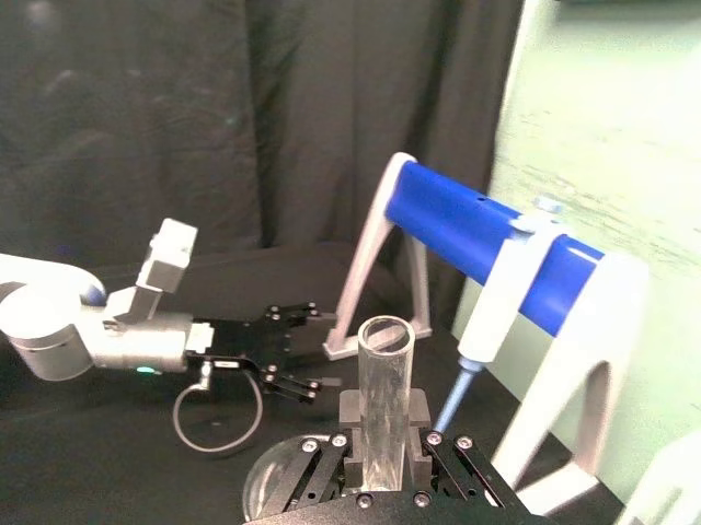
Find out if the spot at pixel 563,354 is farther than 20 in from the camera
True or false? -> false
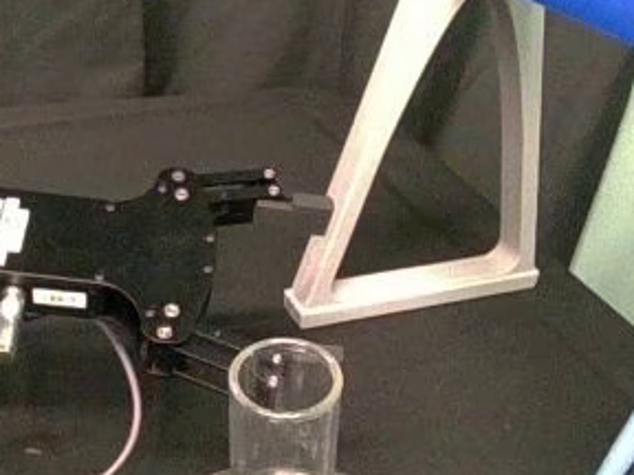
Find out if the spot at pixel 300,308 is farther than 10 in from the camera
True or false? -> true
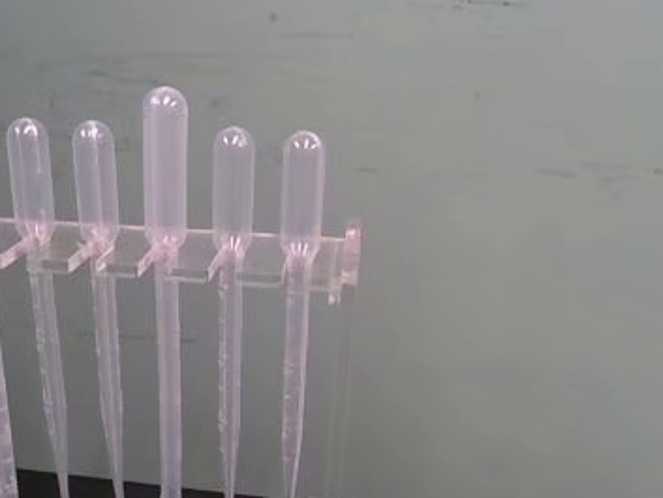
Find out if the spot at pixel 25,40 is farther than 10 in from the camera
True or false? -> true
